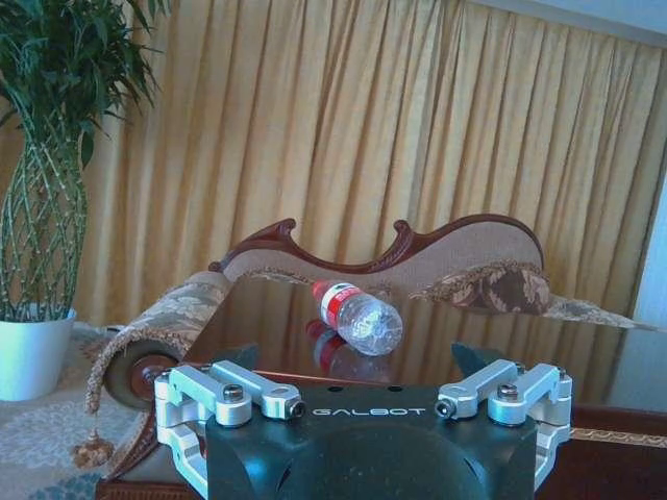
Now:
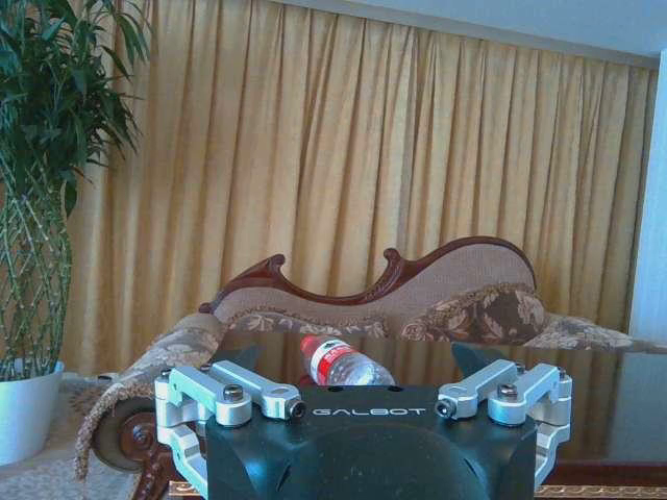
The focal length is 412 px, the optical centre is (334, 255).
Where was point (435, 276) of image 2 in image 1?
[443, 250]
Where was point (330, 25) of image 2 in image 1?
out of view
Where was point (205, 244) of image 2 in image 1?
[217, 205]
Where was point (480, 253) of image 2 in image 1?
[491, 231]
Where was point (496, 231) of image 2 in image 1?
[508, 211]
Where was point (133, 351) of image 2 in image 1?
[143, 305]
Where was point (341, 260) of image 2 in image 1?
[350, 230]
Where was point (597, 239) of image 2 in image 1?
[610, 226]
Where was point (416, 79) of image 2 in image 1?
[439, 50]
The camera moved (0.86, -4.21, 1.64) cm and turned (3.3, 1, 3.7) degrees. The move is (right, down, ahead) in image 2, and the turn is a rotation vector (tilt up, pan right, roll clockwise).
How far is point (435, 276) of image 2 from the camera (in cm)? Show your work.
Match in image 1: (443, 250)
Lens distortion: small
Corrected for the turn = (443, 250) rotated by (-3.3, -1, -3.7) degrees = (436, 267)
Disparity in y = 267 - 276 = -9 px, too small to triangulate
Depth ≈ 205.6 cm
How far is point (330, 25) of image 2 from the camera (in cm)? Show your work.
Match in image 1: out of view, so can't triangulate
Depth ≈ 246.8 cm
